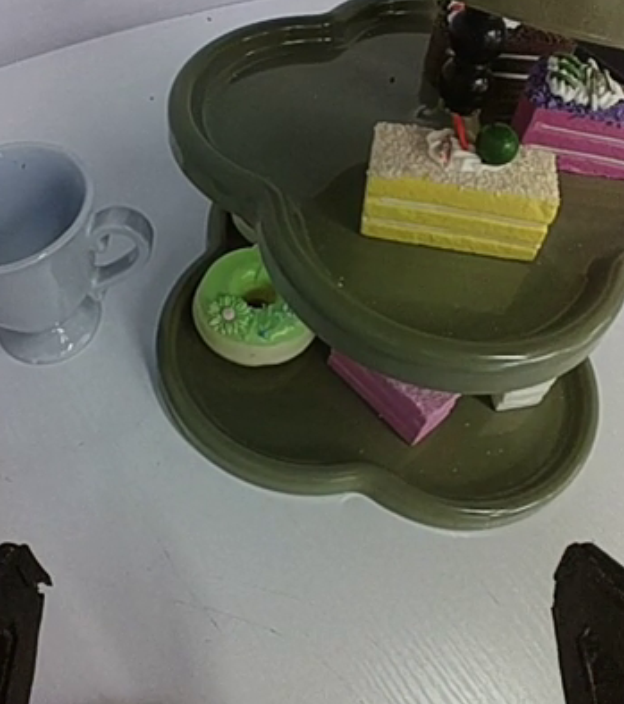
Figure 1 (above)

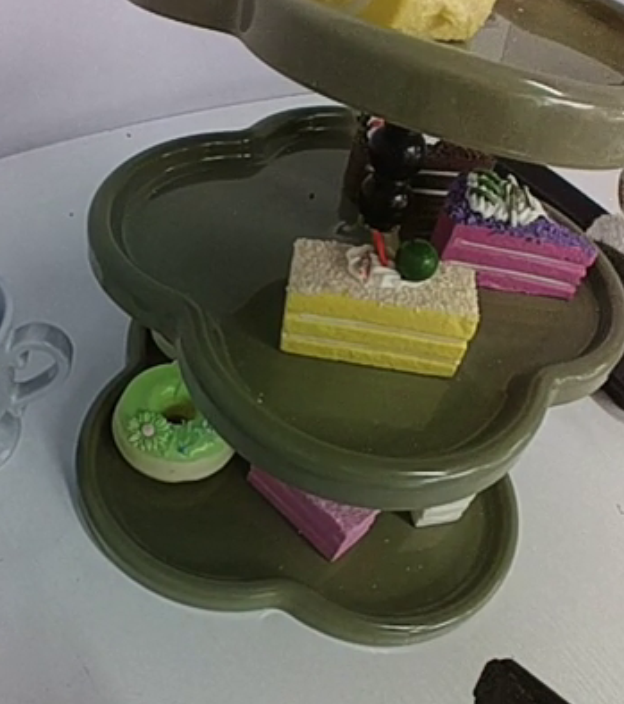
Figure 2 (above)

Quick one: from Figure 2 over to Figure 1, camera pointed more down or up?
Down
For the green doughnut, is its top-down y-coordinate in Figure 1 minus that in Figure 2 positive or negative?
Negative
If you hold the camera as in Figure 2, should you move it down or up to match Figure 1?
Down
